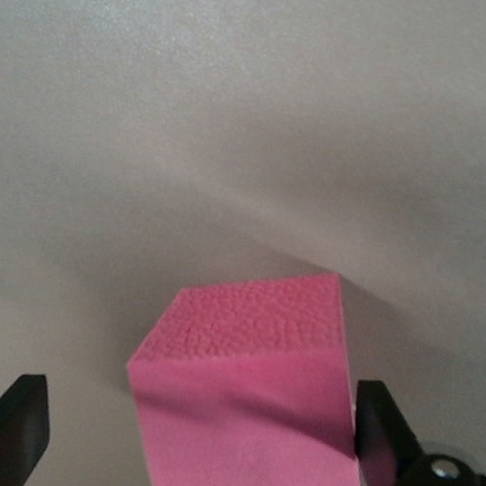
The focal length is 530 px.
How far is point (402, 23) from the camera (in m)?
0.17
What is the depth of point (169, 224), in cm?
19.4
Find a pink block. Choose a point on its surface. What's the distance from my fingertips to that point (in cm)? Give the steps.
Where the fingertips would meet: at (202, 407), depth ~ 16.4 cm
Pink block: at (238, 375), depth ~ 13.9 cm
Forward = object depth - fingertip depth = 13.9 - 16.4 = -2.5 cm
Right of the fingertips ~ 1.1 cm
Down from the fingertips ~ -1.8 cm
Total distance = sqrt(forward**2 + right**2 + down**2) = sqrt((-2.5)**2 + 1.1**2 + (-1.8)**2) = 3.3 cm
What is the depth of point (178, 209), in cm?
19.2
